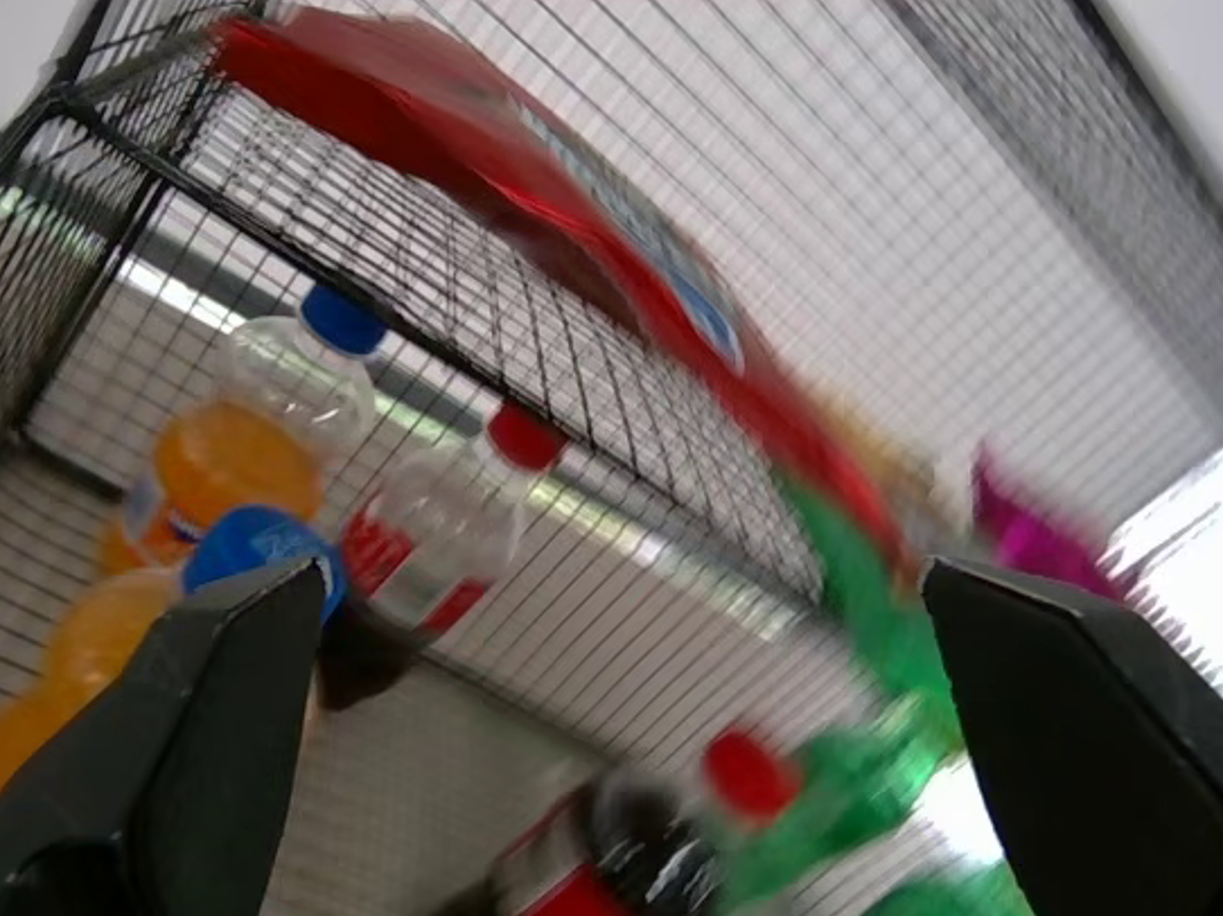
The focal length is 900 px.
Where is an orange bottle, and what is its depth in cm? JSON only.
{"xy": [292, 409], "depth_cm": 31.5}
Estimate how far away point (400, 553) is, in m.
0.35
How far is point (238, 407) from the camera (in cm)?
32.7
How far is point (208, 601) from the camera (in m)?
0.08
